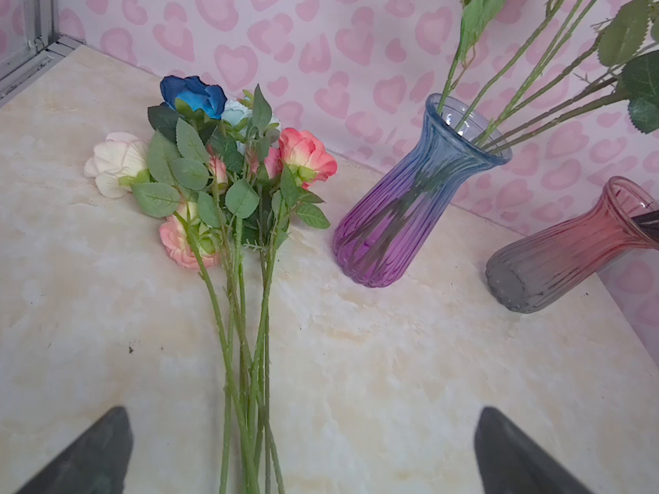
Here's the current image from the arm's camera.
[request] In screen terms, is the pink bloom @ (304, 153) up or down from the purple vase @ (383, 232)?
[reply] up
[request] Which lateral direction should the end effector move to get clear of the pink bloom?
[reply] left
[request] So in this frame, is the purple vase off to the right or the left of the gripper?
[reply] right
